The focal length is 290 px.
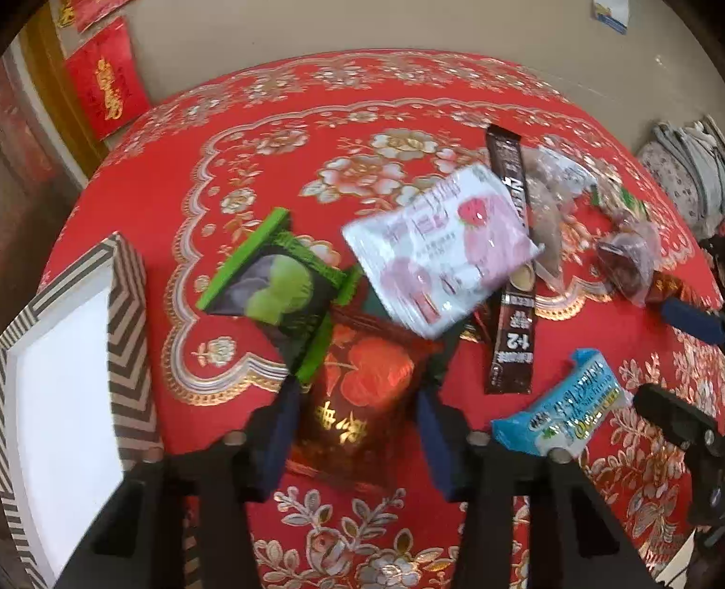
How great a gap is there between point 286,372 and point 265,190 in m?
0.135

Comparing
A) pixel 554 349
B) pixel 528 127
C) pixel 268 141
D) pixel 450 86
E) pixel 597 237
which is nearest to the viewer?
pixel 554 349

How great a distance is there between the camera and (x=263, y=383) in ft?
0.416

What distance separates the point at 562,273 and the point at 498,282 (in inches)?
2.81

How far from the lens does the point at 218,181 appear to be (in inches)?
8.07

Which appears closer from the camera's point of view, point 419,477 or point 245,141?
point 419,477

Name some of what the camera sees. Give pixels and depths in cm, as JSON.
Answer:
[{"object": "red flowered tablecloth", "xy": [275, 525], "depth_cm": 9.3}, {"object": "brown coffee stick", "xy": [512, 285], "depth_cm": 12.5}, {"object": "light blue packet", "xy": [562, 407], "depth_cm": 9.6}]

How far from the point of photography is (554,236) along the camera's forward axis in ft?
0.461

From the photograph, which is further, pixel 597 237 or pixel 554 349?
pixel 597 237

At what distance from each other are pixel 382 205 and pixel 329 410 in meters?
0.133

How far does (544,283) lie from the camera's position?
0.153 meters

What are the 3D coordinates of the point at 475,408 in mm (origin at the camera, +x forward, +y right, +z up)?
(120, 53, -53)

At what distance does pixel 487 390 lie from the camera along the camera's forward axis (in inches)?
4.81

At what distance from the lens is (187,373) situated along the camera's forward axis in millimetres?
128

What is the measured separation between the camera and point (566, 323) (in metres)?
0.140

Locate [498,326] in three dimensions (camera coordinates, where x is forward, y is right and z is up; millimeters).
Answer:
(124, 63, -15)

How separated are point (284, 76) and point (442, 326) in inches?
17.44

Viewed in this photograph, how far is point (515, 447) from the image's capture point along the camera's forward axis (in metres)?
0.093
